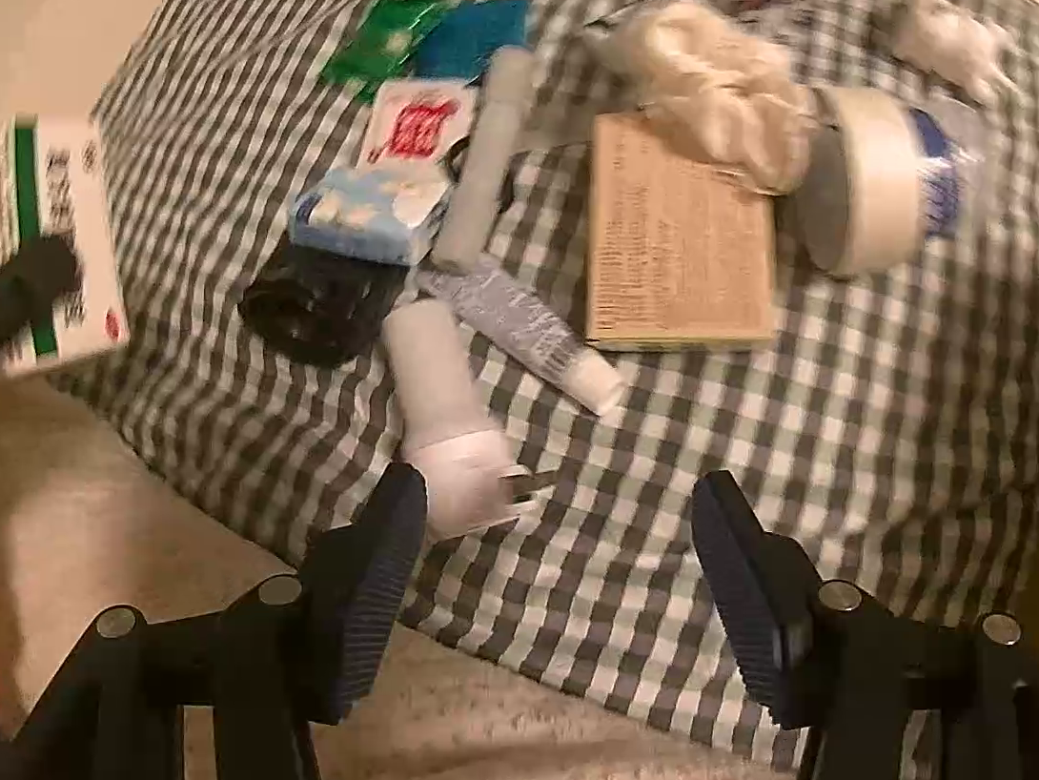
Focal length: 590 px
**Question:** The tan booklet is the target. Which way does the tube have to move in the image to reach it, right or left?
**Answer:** right

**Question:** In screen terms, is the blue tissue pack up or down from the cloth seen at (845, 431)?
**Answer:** up

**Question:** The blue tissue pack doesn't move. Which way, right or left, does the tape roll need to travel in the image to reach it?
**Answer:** left

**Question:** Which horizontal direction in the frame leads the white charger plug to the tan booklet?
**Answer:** right

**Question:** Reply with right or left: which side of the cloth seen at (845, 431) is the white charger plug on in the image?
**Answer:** left

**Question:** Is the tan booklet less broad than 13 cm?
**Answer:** Yes.

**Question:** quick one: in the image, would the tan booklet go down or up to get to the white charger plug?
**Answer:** down

